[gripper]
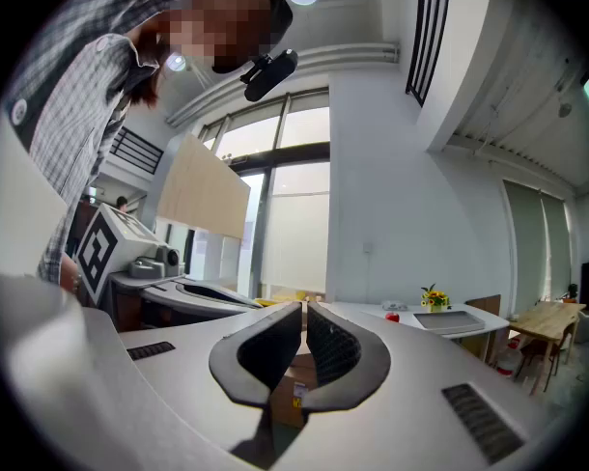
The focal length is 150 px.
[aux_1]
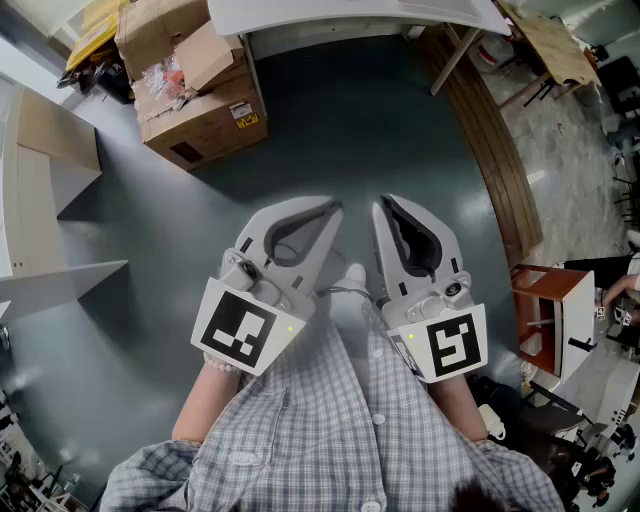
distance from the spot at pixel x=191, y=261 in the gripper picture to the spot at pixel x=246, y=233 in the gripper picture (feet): 4
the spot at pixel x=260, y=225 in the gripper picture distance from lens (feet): 6
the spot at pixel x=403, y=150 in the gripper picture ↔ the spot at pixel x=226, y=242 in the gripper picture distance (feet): 7
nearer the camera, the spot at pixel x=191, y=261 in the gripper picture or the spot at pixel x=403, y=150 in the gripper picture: spot at pixel x=403, y=150 in the gripper picture
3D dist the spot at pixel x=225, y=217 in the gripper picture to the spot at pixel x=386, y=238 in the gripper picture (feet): 5
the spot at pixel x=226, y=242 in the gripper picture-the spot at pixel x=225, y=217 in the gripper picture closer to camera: spot at pixel x=225, y=217 in the gripper picture
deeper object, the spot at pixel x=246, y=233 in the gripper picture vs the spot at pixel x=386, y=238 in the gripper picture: spot at pixel x=246, y=233 in the gripper picture
